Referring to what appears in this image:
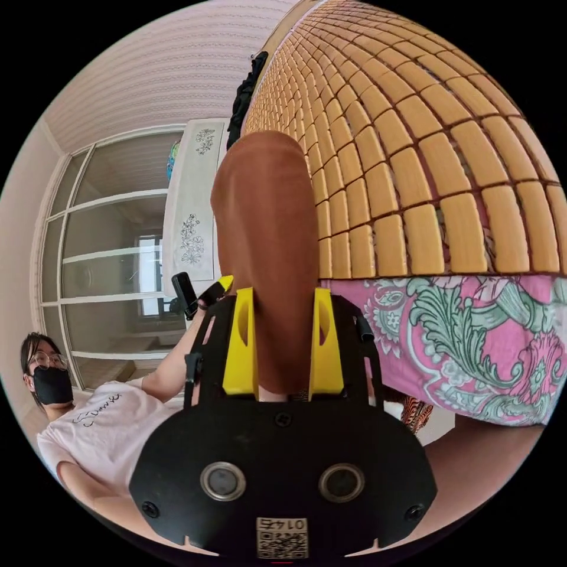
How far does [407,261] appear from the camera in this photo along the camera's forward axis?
0.109m

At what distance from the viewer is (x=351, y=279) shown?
160 mm
